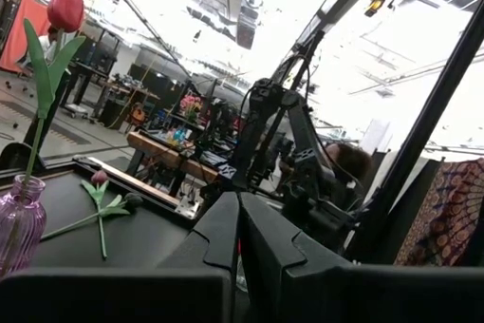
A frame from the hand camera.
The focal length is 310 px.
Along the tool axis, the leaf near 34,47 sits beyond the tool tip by 15.1 cm.
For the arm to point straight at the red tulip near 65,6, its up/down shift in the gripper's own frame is 9.3 cm up.
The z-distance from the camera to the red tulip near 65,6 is 32.6 cm.
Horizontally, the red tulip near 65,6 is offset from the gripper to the left.
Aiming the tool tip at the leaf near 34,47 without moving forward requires 14.8 cm to the left and 5.2 cm up.
